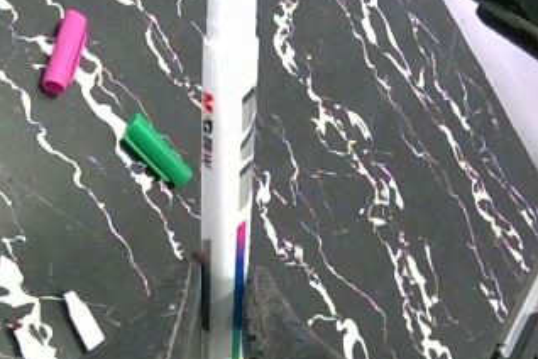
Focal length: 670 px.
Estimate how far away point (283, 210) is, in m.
0.388
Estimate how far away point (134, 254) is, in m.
0.315
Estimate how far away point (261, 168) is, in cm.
38.7
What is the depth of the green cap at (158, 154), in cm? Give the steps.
Real size ≈ 4.0 cm
Edge pixels: (129, 125), (185, 181)
Size in pixels = √((185 − 129)² + (181 − 125)²) = 79 px
Distance from the camera = focal length × real size / size in pixels = 670 × 4.0 / 79 = 33.9 cm
